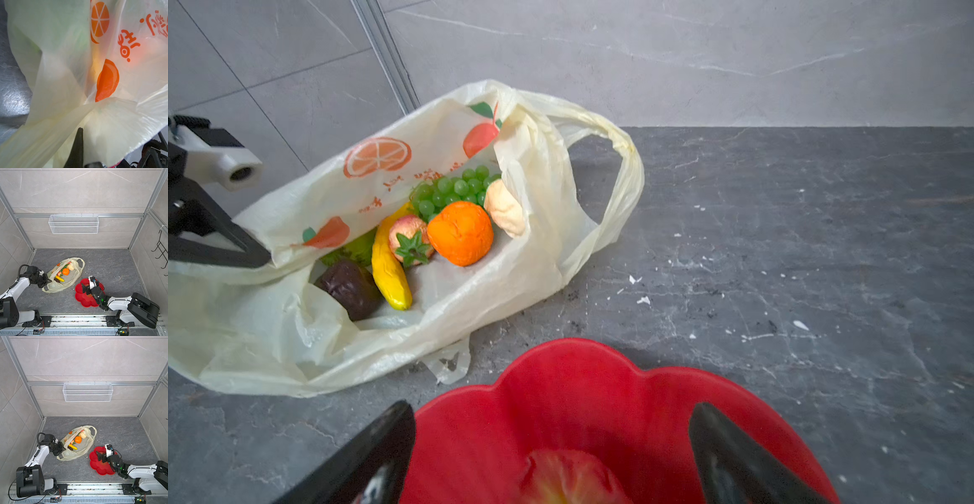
Relative to the end effector, the red apple located at (569, 475) falls on the right.
Right now, the strawberry located at (409, 239) is 27.7 cm from the gripper tips.
The lateral shift required before the jaws line up with the banana located at (390, 270) is 16.9 cm left.
The approach depth from the fingertips to the red apple located at (569, 475) is about 3.1 cm.
To bring the jaws onto the red apple located at (569, 475) vertically in the wrist view, the gripper should travel 9.7 cm down.
